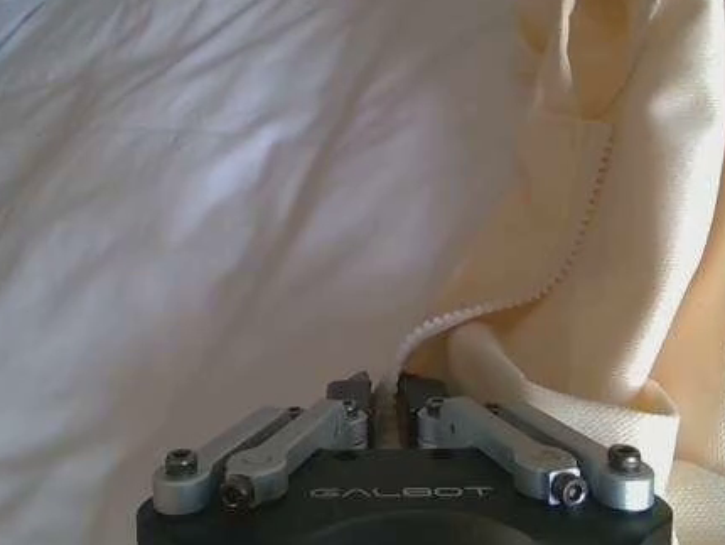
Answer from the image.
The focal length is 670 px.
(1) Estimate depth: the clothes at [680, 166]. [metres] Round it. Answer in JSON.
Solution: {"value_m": 0.19}
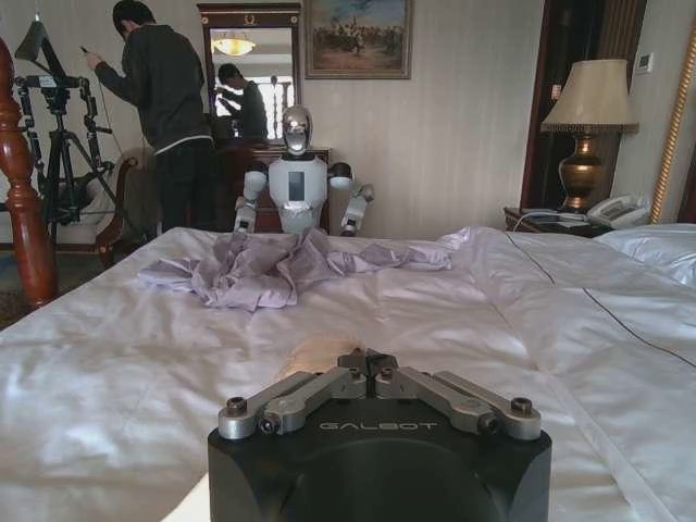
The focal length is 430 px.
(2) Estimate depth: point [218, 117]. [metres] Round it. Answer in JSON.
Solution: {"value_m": 3.28}
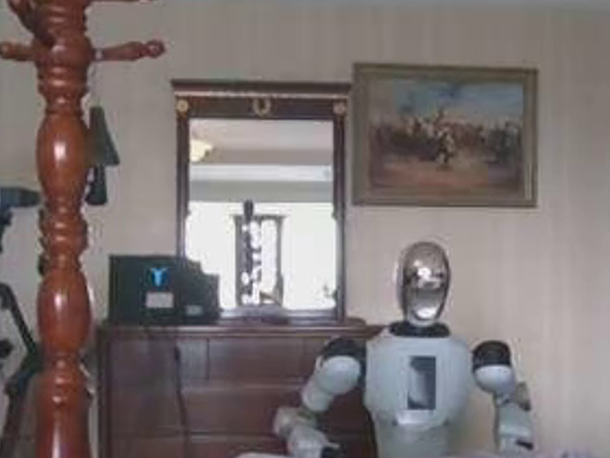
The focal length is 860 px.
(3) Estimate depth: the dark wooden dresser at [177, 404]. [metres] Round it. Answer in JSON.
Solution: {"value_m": 3.17}
